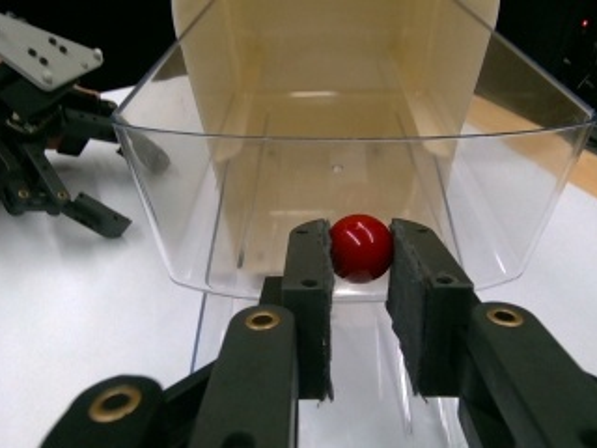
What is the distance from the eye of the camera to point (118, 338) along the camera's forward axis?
253 mm

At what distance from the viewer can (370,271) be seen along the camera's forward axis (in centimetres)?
9.7

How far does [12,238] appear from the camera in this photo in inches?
12.59

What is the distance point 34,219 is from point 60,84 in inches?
4.93

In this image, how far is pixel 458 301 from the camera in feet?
0.24

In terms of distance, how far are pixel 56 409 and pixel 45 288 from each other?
0.303 feet

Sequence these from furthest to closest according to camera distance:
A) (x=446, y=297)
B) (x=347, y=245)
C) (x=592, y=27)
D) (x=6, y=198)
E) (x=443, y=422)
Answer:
(x=592, y=27)
(x=6, y=198)
(x=443, y=422)
(x=347, y=245)
(x=446, y=297)

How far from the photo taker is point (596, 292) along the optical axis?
265 mm

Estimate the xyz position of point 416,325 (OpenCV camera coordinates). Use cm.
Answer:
(2.3, 2.0, 7.8)

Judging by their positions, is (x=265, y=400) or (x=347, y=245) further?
(x=347, y=245)

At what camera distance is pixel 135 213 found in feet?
1.11

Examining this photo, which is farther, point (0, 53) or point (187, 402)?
point (0, 53)

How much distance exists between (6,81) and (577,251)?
16.19 inches

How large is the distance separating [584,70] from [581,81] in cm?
4.6

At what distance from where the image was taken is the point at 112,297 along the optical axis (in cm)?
27.6

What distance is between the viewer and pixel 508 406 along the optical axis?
54 millimetres

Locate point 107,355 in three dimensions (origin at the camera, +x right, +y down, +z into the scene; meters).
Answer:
(-0.112, 0.078, 0.245)

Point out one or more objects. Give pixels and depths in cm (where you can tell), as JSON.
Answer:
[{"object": "clear drawer", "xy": [237, 198]}, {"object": "small red ball knob", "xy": [359, 249], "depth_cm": 9.6}]
